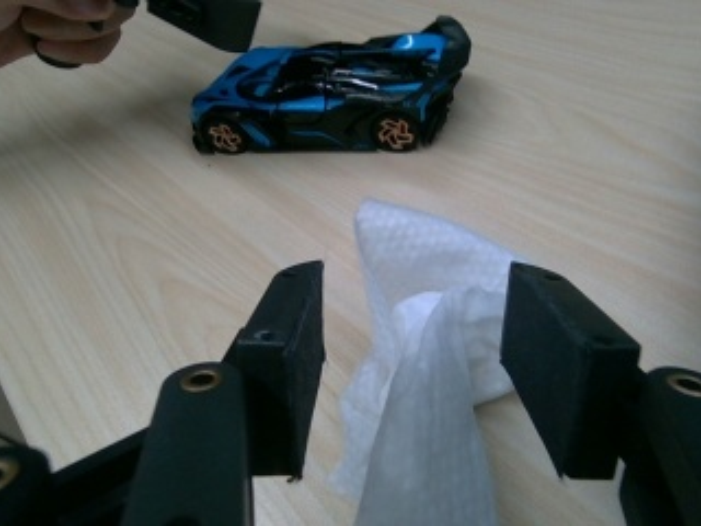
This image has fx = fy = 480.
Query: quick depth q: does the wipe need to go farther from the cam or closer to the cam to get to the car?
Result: farther
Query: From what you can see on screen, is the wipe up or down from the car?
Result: down
